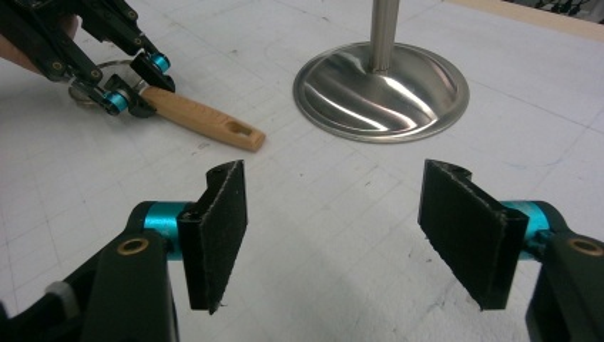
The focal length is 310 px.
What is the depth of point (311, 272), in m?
0.16
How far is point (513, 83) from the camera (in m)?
0.25
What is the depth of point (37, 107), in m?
0.30
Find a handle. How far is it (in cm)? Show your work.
Location: (202, 118)
Endpoints: (196, 131), (206, 106)
Apparent span = sqrt((206 - 196)**2 + (131 - 106)**2) = 27 px
Physical span ~ 2.2 cm
Depth = focal length * physical span / apparent span = 310 * 2.2 / 27 = 25.3 cm
